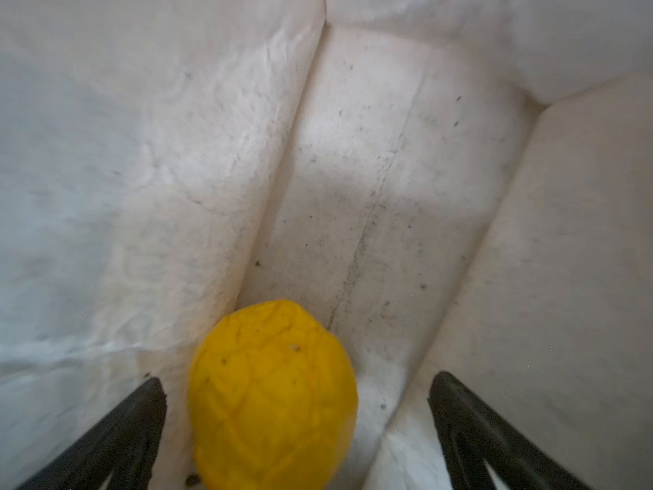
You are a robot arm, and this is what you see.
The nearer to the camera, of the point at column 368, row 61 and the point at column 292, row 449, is the point at column 292, row 449.
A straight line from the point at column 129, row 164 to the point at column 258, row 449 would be 8.7 centimetres long.
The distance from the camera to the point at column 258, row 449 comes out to 8.6 centimetres.
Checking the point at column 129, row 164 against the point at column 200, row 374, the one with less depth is the point at column 129, row 164.
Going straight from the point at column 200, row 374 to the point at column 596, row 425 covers 13.4 centimetres.
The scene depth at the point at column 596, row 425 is 10.4 centimetres.
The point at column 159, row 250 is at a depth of 8.6 centimetres.
